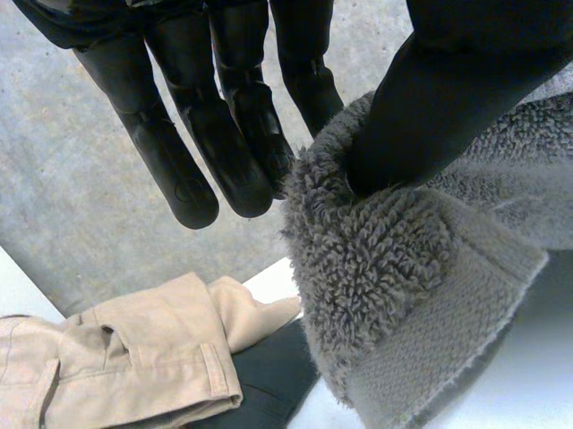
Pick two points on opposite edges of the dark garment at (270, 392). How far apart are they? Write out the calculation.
Actual size ≈ 6.6 cm
Edges: (237, 370), (297, 410)
Size in the image = √((297 − 237)² + (410 − 370)²) = 72 px
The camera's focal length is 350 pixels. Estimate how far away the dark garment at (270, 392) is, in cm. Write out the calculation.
Distance from the camera = focal length × actual size ÷ size in the image = 350 × 6.6 ÷ 72 = 32.1 cm
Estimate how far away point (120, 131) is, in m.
0.567
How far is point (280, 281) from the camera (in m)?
0.584
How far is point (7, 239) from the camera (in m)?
0.563
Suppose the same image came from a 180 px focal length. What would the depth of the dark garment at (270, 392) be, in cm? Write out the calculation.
Distance from the camera = focal length × actual size ÷ size in the image = 180 × 6.6 ÷ 72 = 16.5 cm
